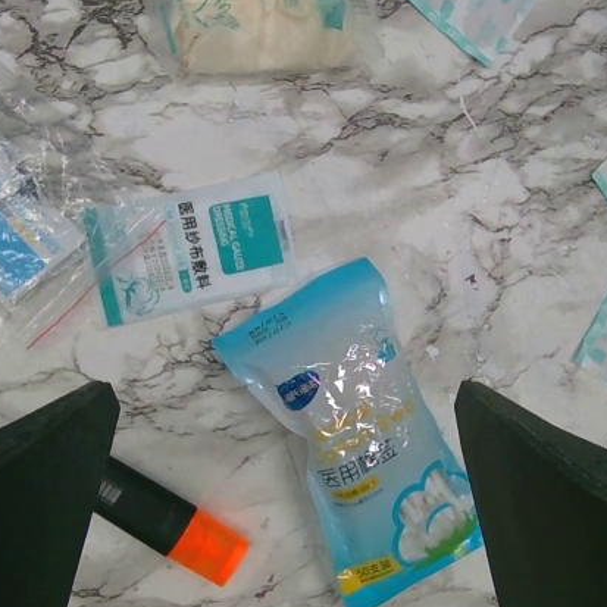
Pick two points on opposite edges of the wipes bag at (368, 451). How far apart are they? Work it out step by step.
Real size ≈ 16.5 cm
Opposite edges: (291, 297), (430, 573)
Size in the image = √((430 - 291)² + (573 - 297)²) = 309 px
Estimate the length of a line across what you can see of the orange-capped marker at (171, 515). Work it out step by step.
Real size ≈ 2.6 cm
Opposite edges: (153, 547), (181, 499)
Size in the image = √((181 - 153)² + (547 - 499)²) = 56 px
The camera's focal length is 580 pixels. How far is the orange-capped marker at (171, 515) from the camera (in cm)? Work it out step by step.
Distance = focal length × real size / size in the image = 580 × 2.6 / 56 = 26.9 cm
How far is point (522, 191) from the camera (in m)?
0.332
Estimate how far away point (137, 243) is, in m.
0.282
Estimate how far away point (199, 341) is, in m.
0.294
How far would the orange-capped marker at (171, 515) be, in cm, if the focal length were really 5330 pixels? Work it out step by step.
Distance = focal length × real size / size in the image = 5330 × 2.6 / 56 = 247.5 cm
